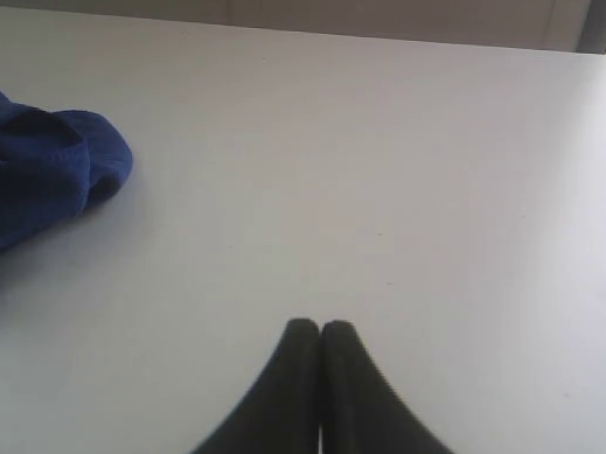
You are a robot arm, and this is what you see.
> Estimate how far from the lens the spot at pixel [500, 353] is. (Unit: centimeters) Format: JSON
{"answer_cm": 31.3}
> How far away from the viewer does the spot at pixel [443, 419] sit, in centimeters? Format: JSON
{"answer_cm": 28.0}
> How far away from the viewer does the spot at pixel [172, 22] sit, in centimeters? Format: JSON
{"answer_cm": 72.3}
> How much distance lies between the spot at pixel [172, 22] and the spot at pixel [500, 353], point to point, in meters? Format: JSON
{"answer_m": 0.589}
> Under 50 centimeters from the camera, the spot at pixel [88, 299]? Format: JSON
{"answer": true}
